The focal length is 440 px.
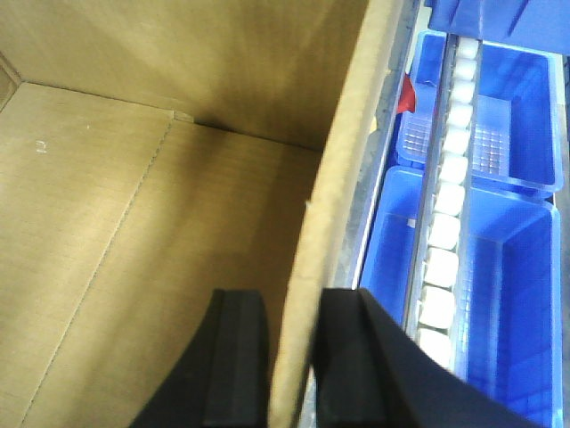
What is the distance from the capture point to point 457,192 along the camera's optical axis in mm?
393

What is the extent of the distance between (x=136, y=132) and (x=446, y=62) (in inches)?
14.12

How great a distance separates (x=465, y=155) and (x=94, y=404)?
368 mm

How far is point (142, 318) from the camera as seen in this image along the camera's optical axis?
0.28 m

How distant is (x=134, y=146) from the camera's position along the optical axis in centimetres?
33.4

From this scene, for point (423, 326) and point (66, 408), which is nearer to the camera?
point (66, 408)

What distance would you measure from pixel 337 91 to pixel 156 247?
0.514 feet

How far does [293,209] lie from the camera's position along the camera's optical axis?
313mm

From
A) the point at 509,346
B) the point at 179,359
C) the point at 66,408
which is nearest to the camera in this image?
the point at 179,359

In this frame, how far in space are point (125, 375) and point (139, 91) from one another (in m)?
0.20

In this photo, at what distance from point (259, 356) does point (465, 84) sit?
0.46m

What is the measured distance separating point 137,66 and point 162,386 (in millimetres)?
267

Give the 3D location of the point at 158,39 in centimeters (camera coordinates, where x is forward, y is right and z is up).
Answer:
(26.8, -7.6, 9.7)

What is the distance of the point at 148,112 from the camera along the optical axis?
34.4 cm

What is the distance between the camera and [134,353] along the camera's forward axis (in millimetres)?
270

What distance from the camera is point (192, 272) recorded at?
0.948ft

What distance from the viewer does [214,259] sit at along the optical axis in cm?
29.2

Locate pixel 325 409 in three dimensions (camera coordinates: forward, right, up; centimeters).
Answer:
(7.9, 0.7, -3.7)

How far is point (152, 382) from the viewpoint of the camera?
259mm

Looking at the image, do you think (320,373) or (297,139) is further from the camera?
(297,139)

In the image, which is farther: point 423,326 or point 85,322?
point 423,326

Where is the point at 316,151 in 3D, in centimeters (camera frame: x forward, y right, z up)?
(33.4, 2.4, 3.7)

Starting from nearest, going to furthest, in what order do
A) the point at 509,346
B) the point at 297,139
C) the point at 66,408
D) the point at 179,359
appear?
the point at 179,359, the point at 66,408, the point at 297,139, the point at 509,346
